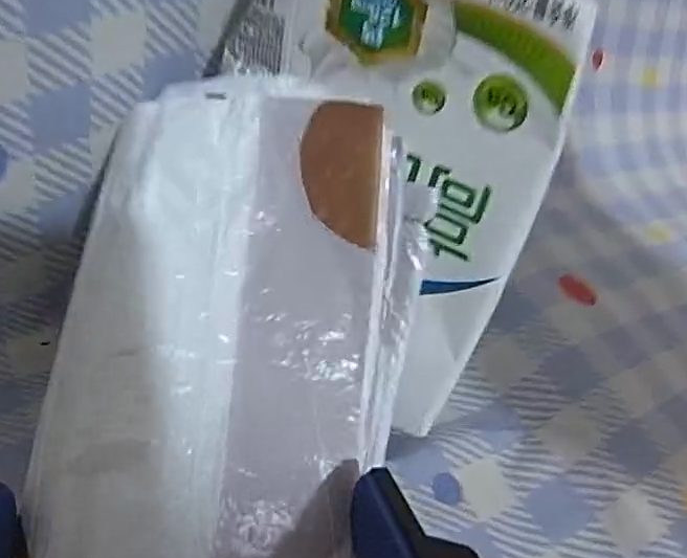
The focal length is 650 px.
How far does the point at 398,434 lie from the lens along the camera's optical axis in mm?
160

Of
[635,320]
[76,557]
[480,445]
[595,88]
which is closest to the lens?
[76,557]

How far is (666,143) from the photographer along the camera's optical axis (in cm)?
33.1

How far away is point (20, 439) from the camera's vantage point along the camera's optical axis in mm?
137

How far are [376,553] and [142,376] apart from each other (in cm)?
5.2

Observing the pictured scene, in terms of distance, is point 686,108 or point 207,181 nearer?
point 207,181

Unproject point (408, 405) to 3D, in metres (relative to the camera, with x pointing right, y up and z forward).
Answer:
(0.016, -0.029, 0.149)

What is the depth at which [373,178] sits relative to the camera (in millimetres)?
134

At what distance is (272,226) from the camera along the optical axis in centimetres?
12.7

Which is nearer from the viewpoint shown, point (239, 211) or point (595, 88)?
point (239, 211)

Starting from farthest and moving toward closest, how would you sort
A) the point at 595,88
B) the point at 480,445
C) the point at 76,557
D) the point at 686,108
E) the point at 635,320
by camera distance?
the point at 686,108
the point at 595,88
the point at 635,320
the point at 480,445
the point at 76,557

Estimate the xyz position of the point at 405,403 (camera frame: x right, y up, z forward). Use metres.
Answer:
(0.015, -0.029, 0.149)

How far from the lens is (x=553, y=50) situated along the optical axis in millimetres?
133

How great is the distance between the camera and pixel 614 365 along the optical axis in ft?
0.622

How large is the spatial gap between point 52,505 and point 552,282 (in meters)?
0.171

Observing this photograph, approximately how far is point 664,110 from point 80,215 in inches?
12.50

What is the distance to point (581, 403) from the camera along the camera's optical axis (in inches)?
6.91

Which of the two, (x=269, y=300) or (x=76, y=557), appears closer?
(x=76, y=557)

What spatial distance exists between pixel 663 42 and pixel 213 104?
0.277 m

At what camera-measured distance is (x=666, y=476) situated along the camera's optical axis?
0.531 feet

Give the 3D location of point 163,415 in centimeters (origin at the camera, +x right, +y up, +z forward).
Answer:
(-3.1, -2.4, 10.9)
